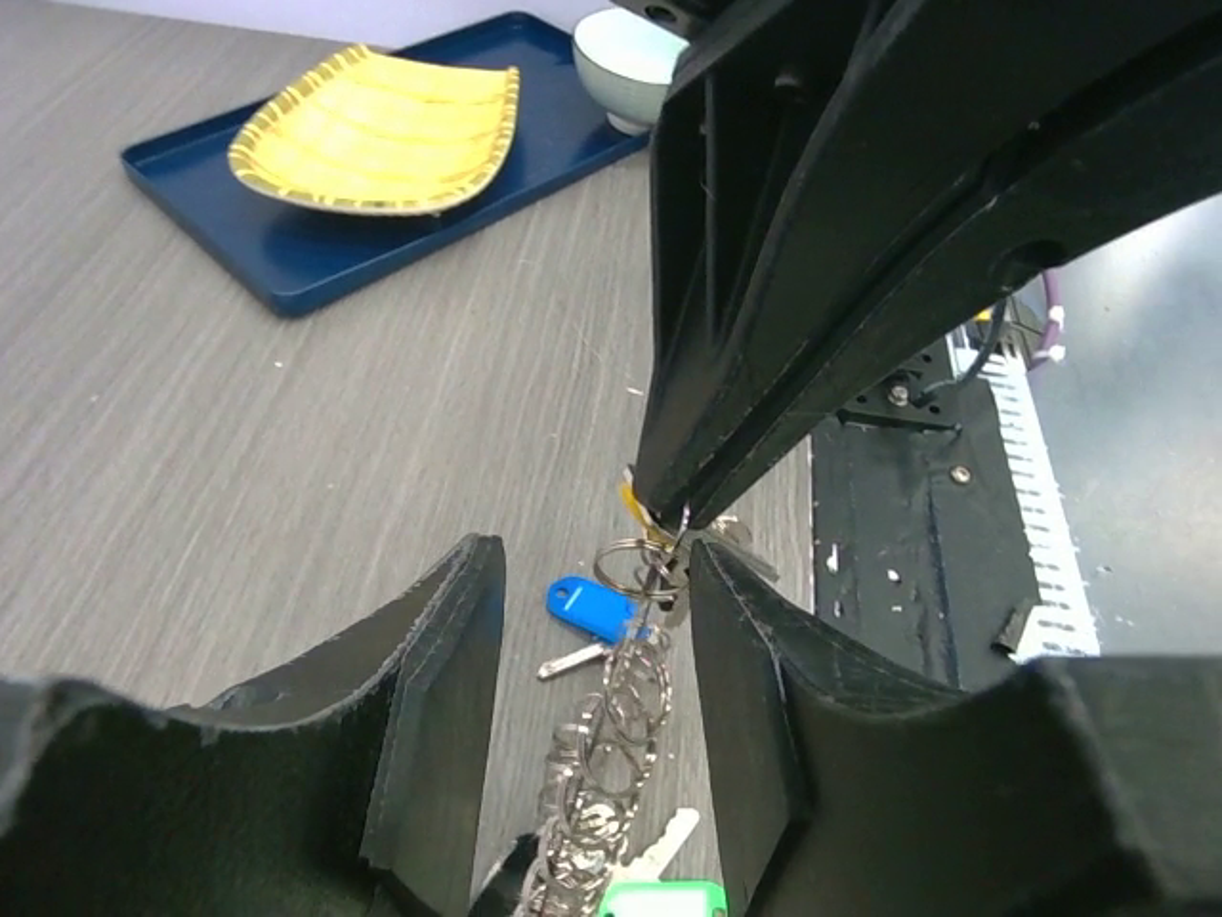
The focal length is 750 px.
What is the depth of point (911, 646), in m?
0.33
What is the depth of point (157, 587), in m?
0.32
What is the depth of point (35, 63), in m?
0.57
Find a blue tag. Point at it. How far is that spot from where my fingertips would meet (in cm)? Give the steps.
Where the fingertips would meet: at (595, 554), depth ~ 14.9 cm
Blue tag: at (583, 602), depth ~ 32.1 cm
Forward = object depth - fingertip depth = 32.1 - 14.9 = 17.2 cm
Right of the fingertips ~ -0.9 cm
Down from the fingertips ~ 4.2 cm
Distance = sqrt(forward**2 + right**2 + down**2) = sqrt(17.2**2 + (-0.9)**2 + 4.2**2) = 17.7 cm
